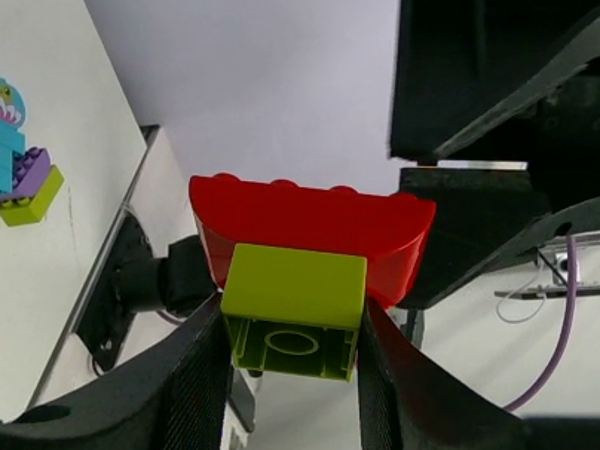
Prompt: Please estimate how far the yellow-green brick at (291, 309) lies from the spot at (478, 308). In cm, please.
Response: Straight line: 116.1 cm.

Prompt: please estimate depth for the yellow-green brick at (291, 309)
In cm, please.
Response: The depth is 12.8 cm.

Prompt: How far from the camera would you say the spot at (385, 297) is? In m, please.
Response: 0.156 m, roughly.

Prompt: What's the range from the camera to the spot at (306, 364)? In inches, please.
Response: I'd estimate 5.6 in.

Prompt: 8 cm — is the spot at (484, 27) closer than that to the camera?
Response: No

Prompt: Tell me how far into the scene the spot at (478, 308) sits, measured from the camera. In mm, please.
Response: I'd say 1214 mm.

